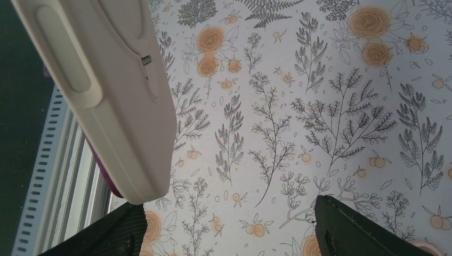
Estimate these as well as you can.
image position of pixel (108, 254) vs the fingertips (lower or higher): lower
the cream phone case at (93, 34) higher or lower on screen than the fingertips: higher
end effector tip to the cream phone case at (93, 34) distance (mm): 78
